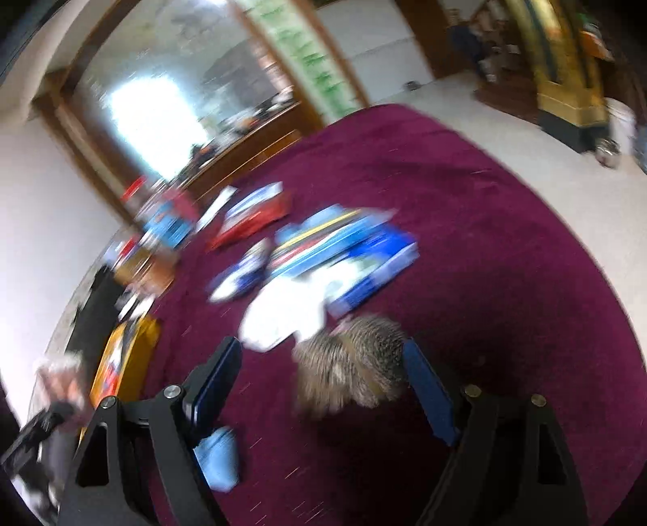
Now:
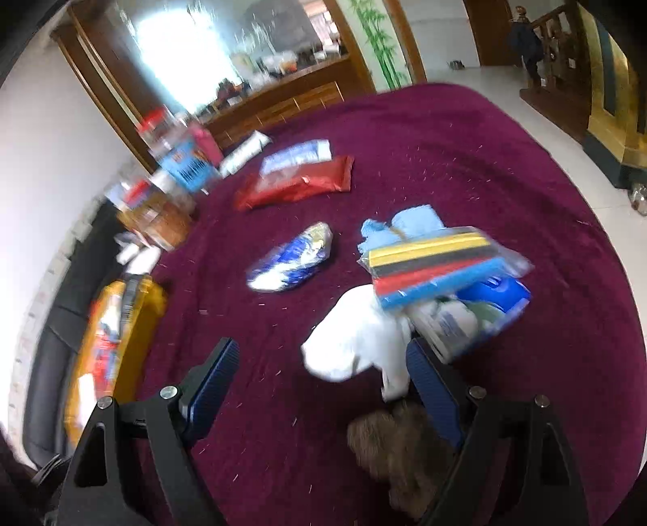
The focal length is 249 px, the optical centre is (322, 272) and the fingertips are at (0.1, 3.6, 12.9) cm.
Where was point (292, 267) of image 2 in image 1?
[239, 275]
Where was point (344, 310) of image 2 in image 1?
[268, 290]
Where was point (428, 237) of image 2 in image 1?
[321, 224]
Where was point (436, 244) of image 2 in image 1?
[324, 225]
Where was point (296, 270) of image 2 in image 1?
[242, 277]
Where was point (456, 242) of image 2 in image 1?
[336, 220]
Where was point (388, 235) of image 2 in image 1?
[298, 231]
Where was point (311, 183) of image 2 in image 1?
[260, 216]
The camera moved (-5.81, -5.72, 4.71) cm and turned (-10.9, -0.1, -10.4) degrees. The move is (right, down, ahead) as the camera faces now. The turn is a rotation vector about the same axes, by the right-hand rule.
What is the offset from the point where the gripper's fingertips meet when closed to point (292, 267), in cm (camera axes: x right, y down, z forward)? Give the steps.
Match in image 1: (239, 275)
Lens distortion: small
Without the rotation = (239, 275) rotated by (10.9, 0.1, 10.4) degrees = (243, 212)
Disparity in y = 212 − 267 = -55 px
Pixels from centre = 212 − 272 = -60 px
Depth = (focal length × move down − pixels from centre × move ahead) ÷ disparity = (249 × (-5.72) − (-60) × 4.71) ÷ (-55) = (-1424.28 − (-282.6)) ÷ (-55) = -1141.68 ÷ (-55) = 20.8 cm
Right of the camera = (x − centre x) × depth ÷ focal length = (292 − 322) × 20.8 ÷ 249 = -2.5 cm
Down from the camera = (y − centre y) × depth ÷ focal length = (267 − 272) × 20.8 ÷ 249 = -0.4 cm
Offset = (right, down, depth) − fingertips = (-2.5, -0.4, 20.8) − (0.1, 3.6, 12.9) = (-2.6, -4.0, 7.9) cm
If I closed now, would that point be between the fingertips? no
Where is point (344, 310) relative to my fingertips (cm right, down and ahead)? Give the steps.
Match in image 1: (268, 290)
Lens distortion: small
Without the rotation = (268, 290) rotated by (10.9, 0.1, 10.4) degrees = (270, 233)
Disparity in y = 233 − 310 = -77 px
Pixels from centre = 233 − 272 = -39 px
Depth = (focal length × move down − pixels from centre × move ahead) ÷ disparity = (249 × (-5.72) − (-39) × 4.71) ÷ (-77) = (-1424.28 − (-183.69)) ÷ (-77) = -1240.59 ÷ (-77) = 16.1 cm
Right of the camera = (x − centre x) × depth ÷ focal length = (344 − 322) × 16.1 ÷ 249 = 1.4 cm
Down from the camera = (y − centre y) × depth ÷ focal length = (310 − 272) × 16.1 ÷ 249 = 2.5 cm
Offset = (right, down, depth) − fingertips = (1.4, 2.5, 16.1) − (0.1, 3.6, 12.9) = (1.3, -1.1, 3.2) cm
If I closed now, would that point be between the fingertips? no
